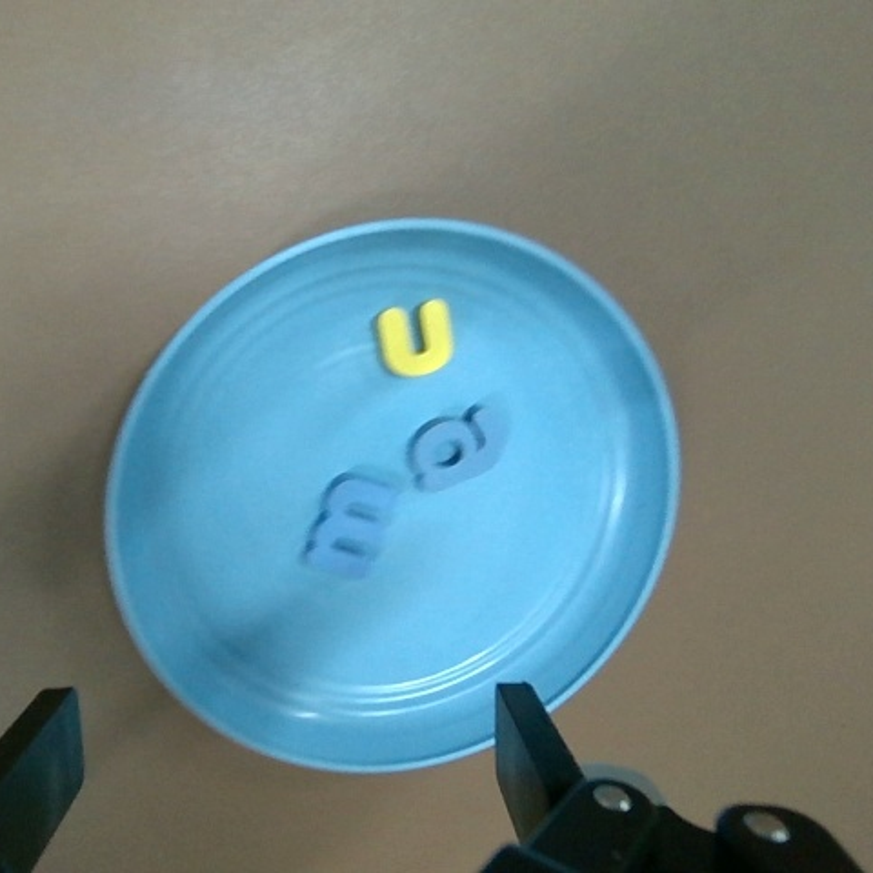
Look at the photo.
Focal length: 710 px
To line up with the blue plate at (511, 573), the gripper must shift right.
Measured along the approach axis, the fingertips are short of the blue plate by 10.1 centimetres.
